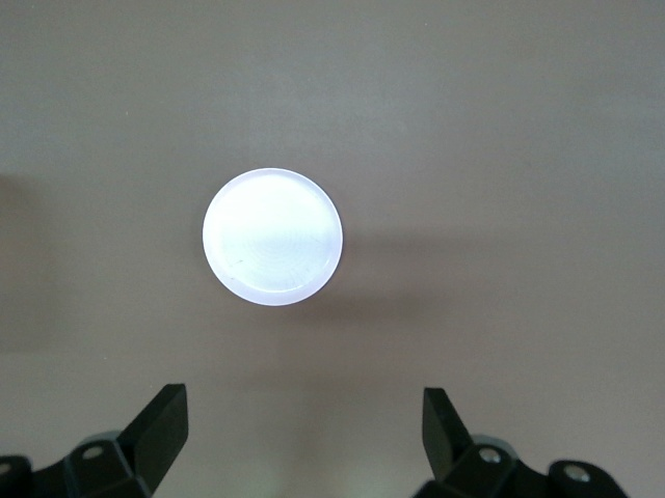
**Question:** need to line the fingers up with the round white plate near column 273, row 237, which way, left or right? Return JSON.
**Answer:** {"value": "left"}

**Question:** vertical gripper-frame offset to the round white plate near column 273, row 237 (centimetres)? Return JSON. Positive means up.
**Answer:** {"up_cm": 3.3}

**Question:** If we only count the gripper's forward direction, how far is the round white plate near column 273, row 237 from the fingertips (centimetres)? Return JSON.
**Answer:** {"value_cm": 39.1}

